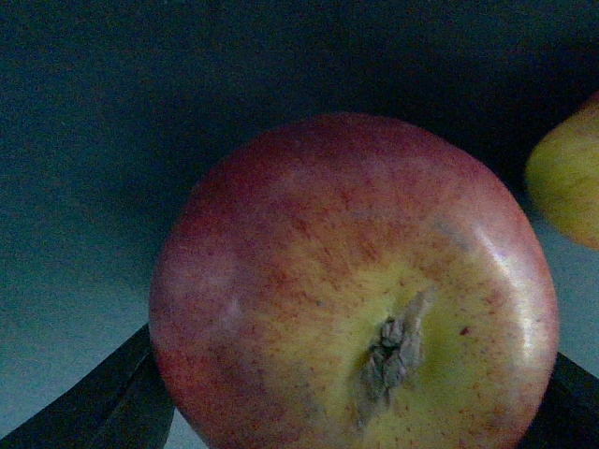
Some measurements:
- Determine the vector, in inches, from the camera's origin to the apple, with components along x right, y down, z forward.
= (0.3, 0.4, 2.2)
